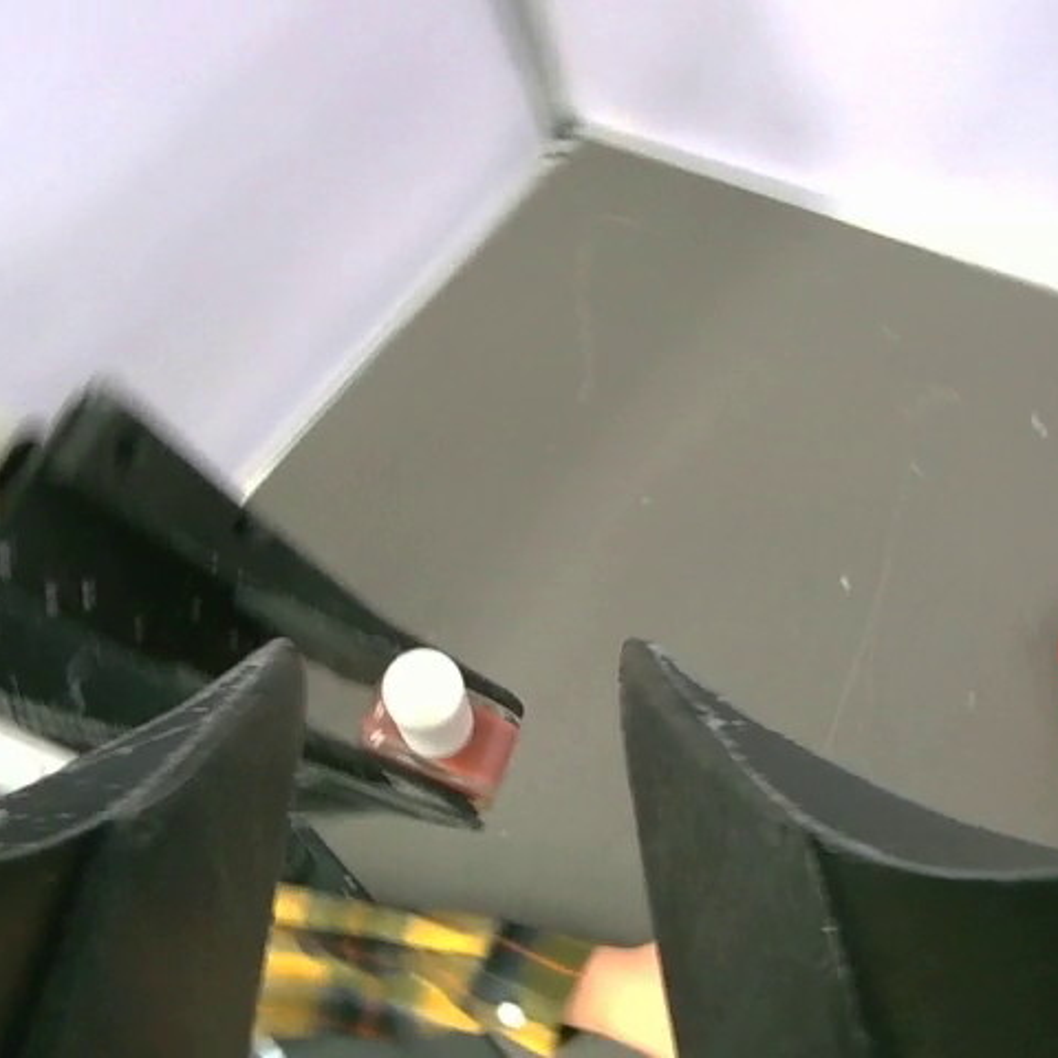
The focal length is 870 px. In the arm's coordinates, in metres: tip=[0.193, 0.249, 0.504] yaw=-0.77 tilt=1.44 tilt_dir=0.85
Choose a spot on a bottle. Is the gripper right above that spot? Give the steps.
Bottle: pixel (428, 721)
Spot straight below the gripper: (713, 957)
Offset right in the image ≈ -0.018 m
Offset up in the image ≈ 0.000 m
Image right, in the arm's axes = (cos(yaw), sin(yaw)) = (cos(-0.77), sin(-0.77)) = (0.718, -0.696)
Image up, in the arm's axes = (-sin(yaw), cos(yaw)) = (0.696, 0.718)
Move = offset right × image right + offset up × image up = -0.018 × (0.718, -0.696) + 0.000 × (0.696, 0.718) = (-0.013, 0.013) m
Target = tip + move = (0.193, 0.249) + (-0.013, 0.013) = (0.180, 0.262) m
Distance to move = √((-0.013)² + 0.013²) = 0.018 m
Lined up (within 0.02 m)? 0.018 < 0.02, so yes
